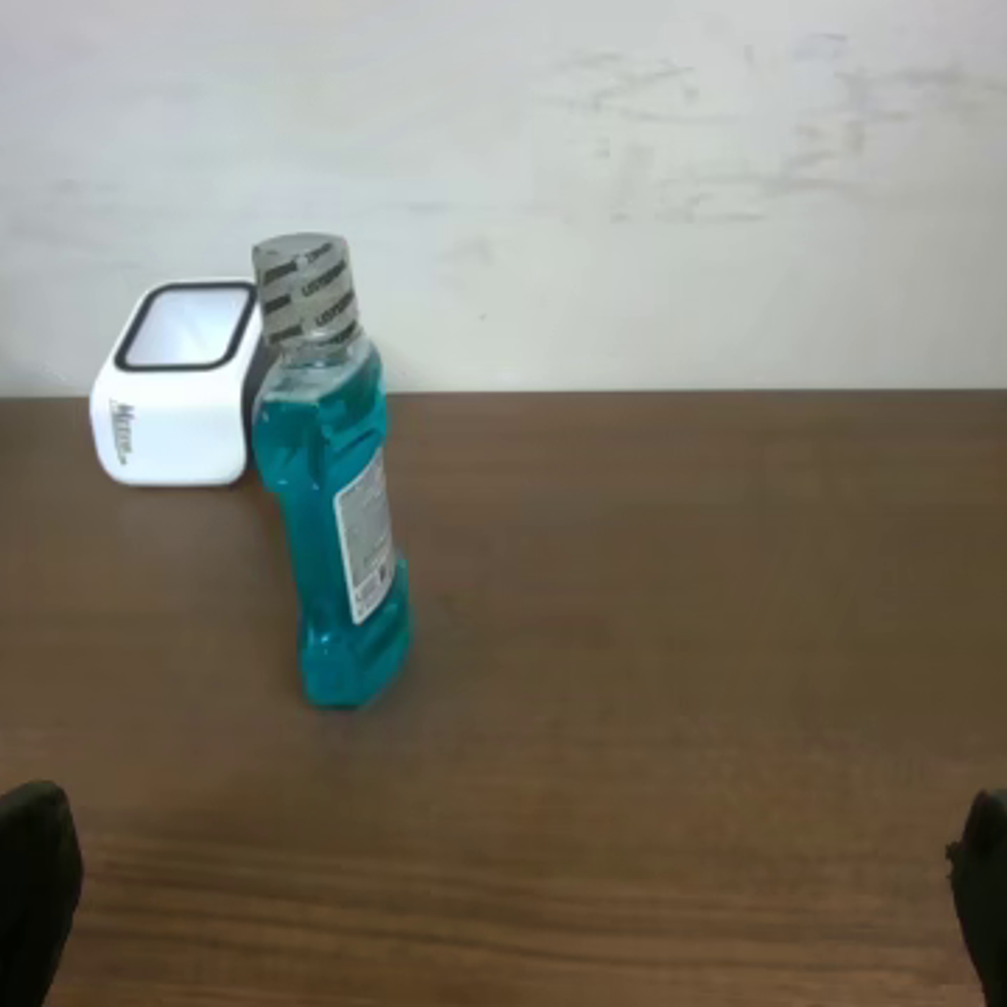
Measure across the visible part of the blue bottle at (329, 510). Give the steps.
Physical span ~ 17.6 cm
Endpoints: (296, 237), (354, 706)
Span in the image = sqrt((354 - 296)**2 + (706 - 237)**2) = 473 px
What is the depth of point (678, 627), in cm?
39.4
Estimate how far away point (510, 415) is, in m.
0.60
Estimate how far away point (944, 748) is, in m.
0.33
